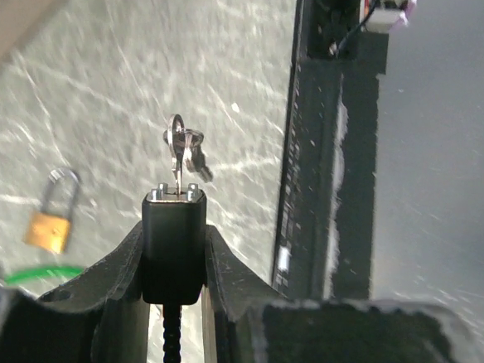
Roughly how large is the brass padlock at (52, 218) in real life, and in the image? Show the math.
Real span ≈ 11.7 cm
Endpoints: (42, 248), (70, 169)
Apparent span = √((70 - 42)² + (248 - 169)²) = 84 px
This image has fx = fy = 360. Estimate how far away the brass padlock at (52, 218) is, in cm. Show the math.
Distance = focal length · real span / apparent span = 360 · 11.7 / 84 = 50.1 cm
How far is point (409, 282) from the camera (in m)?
0.454
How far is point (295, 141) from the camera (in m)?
0.503
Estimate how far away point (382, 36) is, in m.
0.520
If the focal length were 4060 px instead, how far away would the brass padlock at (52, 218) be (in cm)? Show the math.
Distance = focal length · real span / apparent span = 4060 · 11.7 / 84 = 565.5 cm
